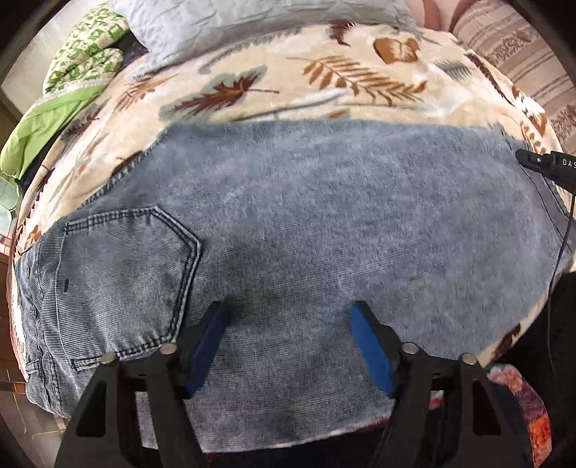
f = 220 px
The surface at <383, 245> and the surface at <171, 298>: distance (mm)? 127 mm
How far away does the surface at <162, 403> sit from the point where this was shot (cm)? 4.5 cm
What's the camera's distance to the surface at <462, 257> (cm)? 11.3 cm
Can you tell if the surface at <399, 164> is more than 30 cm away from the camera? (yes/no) No
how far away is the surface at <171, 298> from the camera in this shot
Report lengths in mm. 115 mm
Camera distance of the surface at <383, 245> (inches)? 4.7 in
